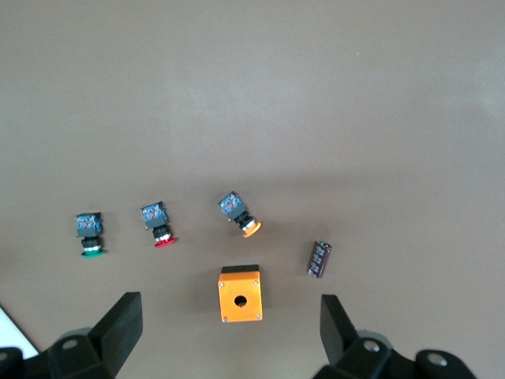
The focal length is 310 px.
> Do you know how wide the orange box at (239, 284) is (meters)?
~0.07 m
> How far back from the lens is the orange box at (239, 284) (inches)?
~21 in
